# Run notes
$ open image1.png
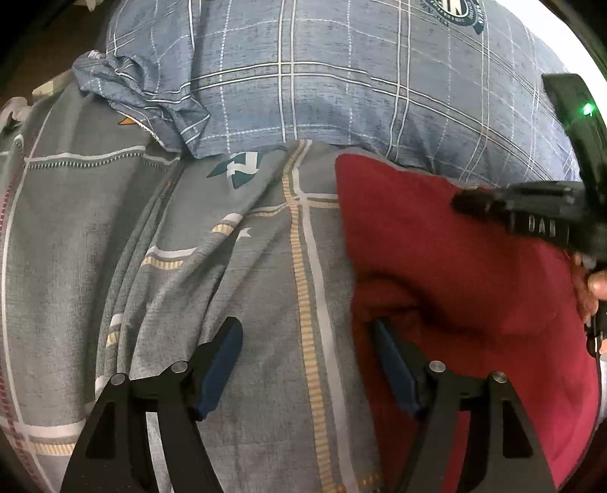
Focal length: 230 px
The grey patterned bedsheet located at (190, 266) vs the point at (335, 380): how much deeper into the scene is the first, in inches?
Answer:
That's about 1.1 in.
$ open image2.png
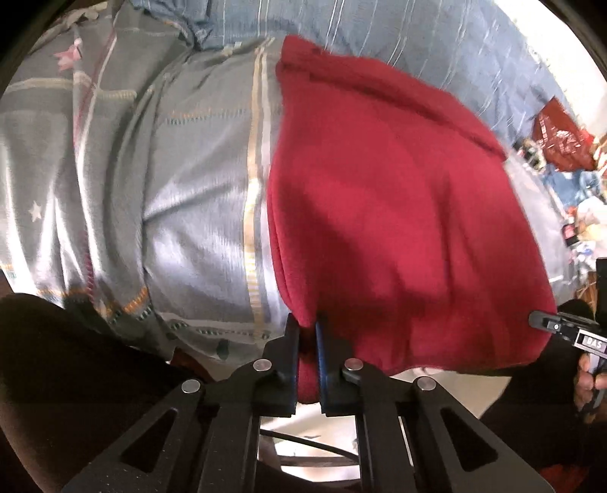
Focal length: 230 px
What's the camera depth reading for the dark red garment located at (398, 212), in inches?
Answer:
Approximately 5.9 in.
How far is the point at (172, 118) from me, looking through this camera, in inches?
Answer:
Roughly 6.7 in from the viewpoint.
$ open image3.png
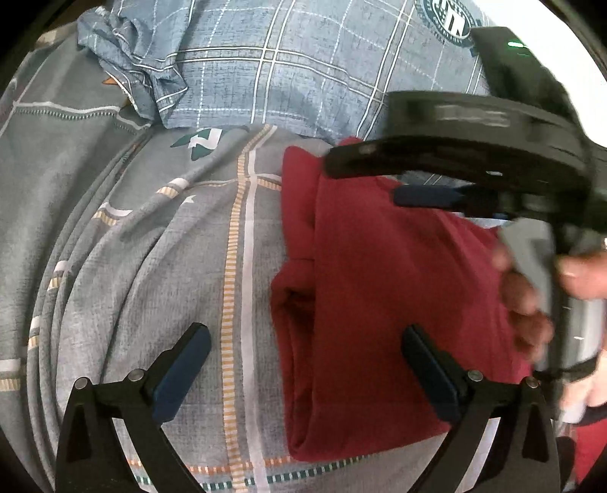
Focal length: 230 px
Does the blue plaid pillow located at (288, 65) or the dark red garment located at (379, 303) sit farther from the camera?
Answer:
That would be the blue plaid pillow.
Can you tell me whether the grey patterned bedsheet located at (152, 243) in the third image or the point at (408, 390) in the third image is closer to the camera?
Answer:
The point at (408, 390) in the third image sits closer.
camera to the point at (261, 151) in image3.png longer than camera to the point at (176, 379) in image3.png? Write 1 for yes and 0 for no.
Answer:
1
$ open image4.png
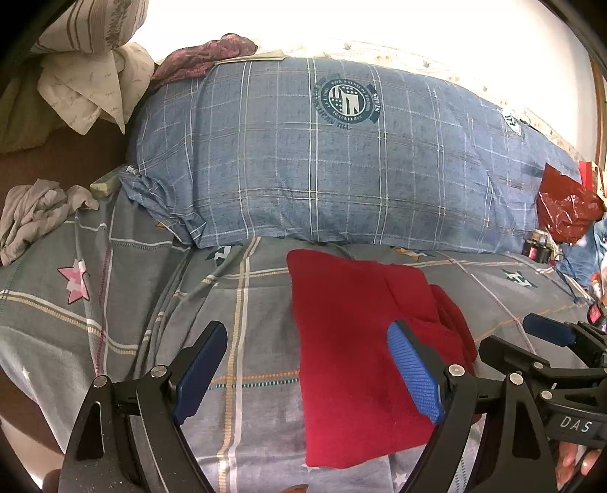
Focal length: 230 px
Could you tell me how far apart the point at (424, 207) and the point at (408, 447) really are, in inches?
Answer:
My estimate is 19.5 in.
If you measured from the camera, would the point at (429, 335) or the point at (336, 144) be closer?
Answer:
The point at (429, 335), by the look of it.
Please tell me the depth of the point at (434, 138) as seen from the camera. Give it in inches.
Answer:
It's roughly 18.1 in from the lens.
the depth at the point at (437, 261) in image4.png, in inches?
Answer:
Looks like 17.8 in.
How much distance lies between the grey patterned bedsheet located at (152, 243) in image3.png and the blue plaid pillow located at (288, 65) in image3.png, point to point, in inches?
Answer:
About 9.6 in apart.
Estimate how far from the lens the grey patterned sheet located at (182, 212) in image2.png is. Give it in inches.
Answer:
Looks like 5.5 in.
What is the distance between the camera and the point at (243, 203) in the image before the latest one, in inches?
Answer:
That's 6.7 in.
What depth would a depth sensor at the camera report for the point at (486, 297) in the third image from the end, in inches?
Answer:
It's 6.1 in away.
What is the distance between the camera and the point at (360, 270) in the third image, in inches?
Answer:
The camera is 5.0 in from the point at (360, 270) in the third image.
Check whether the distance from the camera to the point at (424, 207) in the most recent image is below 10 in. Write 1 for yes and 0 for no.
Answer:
0
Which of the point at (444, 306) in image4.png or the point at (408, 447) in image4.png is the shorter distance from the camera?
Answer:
The point at (408, 447) in image4.png, by the look of it.
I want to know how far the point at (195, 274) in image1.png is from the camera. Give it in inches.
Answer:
Somewhere near 5.2 in.
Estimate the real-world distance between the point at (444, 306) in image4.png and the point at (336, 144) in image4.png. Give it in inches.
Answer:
Looks like 15.0 in.
